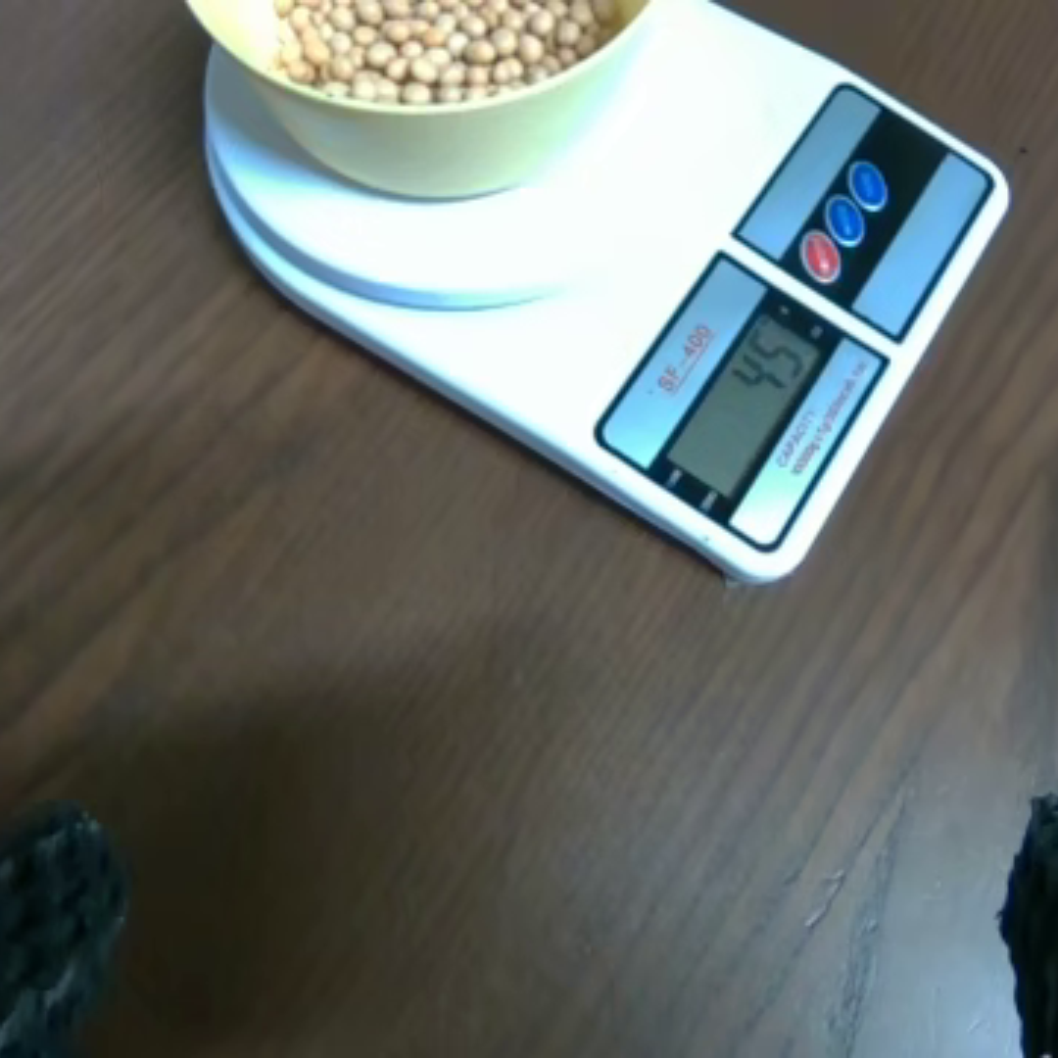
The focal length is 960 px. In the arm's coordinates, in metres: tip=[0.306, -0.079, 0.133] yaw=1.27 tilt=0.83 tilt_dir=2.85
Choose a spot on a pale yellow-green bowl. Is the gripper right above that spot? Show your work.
Pale yellow-green bowl: at (445, 148)
Going straight down, the gripper lands at: (570, 890)
Error right in the picture ≈ -0.029 m
Error up in the picture ≈ 0.155 m
Picture right, in the arm's axes = (cos(yaw), sin(yaw)) = (cos(1.27), sin(1.27)) = (0.296, 0.955)
Picture up, in the arm's axes = (-sin(yaw), cos(yaw)) = (-0.955, 0.296)
Move = error right · picture right + error up · picture up = -0.029 · (0.296, 0.955) + 0.155 · (-0.955, 0.296) = (-0.157, 0.018) m
Goal = tip + move = (0.306, -0.079) + (-0.157, 0.018) = (0.149, -0.061) m
Length of the move = √((-0.157)² + 0.018²) = 0.158 m
Lined up (within 0.02 m)? 0.158 ≥ 0.02, so no
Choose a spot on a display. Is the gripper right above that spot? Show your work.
Display: at (765, 371)
Going straight down, the gripper lands at: (570, 890)
Error right in the picture ≈ 0.051 m
Error up in the picture ≈ 0.129 m
Picture right, in the arm's axes = (cos(yaw), sin(yaw)) = (cos(1.27), sin(1.27)) = (0.296, 0.955)
Picture up, in the arm's axes = (-sin(yaw), cos(yaw)) = (-0.955, 0.296)
Move = error right · picture right + error up · picture up = 0.051 · (0.296, 0.955) + 0.129 · (-0.955, 0.296) = (-0.108, 0.087) m
Goal = tip + move = (0.306, -0.079) + (-0.108, 0.087) = (0.198, 0.008) m
Length of the move = √((-0.108)² + 0.087²) = 0.139 m
Lined up (within 0.02 m)? 0.139 ≥ 0.02, so no
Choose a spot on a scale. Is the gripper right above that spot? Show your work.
Scale: at (674, 307)
Going straight down, the gripper lands at: (570, 890)
Error right in the picture ≈ 0.027 m
Error up in the picture ≈ 0.146 m
Picture right, in the arm's axes = (cos(yaw), sin(yaw)) = (cos(1.27), sin(1.27)) = (0.296, 0.955)
Picture up, in the arm's axes = (-sin(yaw), cos(yaw)) = (-0.955, 0.296)
Move = error right · picture right + error up · picture up = 0.027 · (0.296, 0.955) + 0.146 · (-0.955, 0.296) = (-0.131, 0.069) m
Goal = tip + move = (0.306, -0.079) + (-0.131, 0.069) = (0.175, -0.010) m
Length of the move = √((-0.131)² + 0.069²) = 0.148 m
Lined up (within 0.02 m)? 0.148 ≥ 0.02, so no
